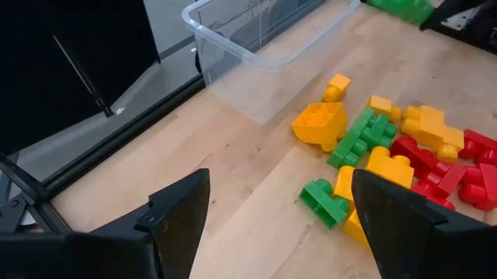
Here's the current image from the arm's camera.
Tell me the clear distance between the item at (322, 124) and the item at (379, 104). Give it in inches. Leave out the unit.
3.0

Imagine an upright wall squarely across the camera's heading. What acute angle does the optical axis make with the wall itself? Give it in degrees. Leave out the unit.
35

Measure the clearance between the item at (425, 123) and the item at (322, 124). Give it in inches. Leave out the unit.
4.2

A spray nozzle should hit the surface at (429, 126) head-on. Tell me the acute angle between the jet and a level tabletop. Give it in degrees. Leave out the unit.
85

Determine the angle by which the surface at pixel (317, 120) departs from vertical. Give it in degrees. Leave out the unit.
56

